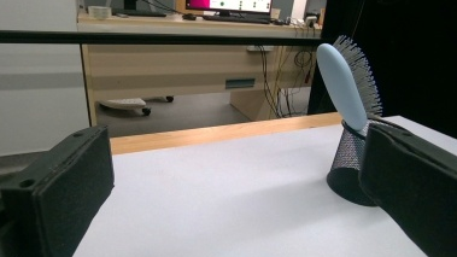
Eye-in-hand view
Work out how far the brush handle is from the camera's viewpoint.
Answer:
287mm.
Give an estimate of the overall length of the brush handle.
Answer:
118mm.
